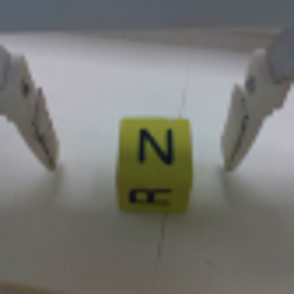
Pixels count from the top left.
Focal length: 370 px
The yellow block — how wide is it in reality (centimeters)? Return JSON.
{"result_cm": 3.1}
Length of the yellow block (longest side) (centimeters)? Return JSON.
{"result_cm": 4.4}
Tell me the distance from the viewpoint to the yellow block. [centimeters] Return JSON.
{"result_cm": 16.0}
